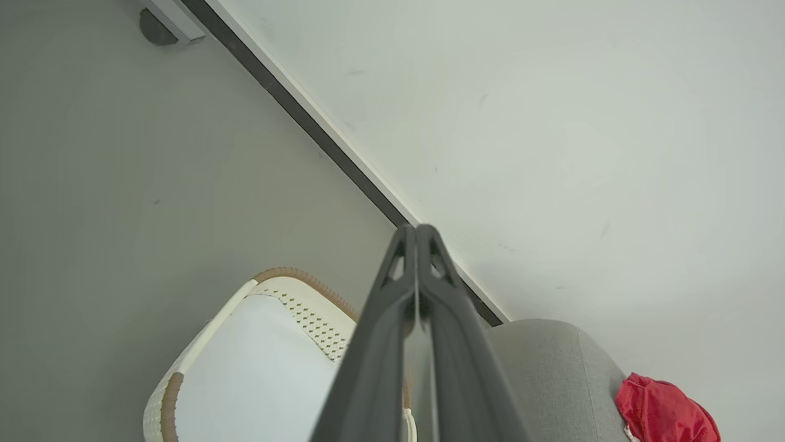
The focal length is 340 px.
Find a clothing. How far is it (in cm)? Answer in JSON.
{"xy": [665, 416], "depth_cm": 52.4}
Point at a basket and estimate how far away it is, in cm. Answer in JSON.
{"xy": [297, 277], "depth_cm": 43.8}
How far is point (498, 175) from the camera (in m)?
0.777
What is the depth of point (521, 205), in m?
0.806
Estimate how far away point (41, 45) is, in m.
0.449
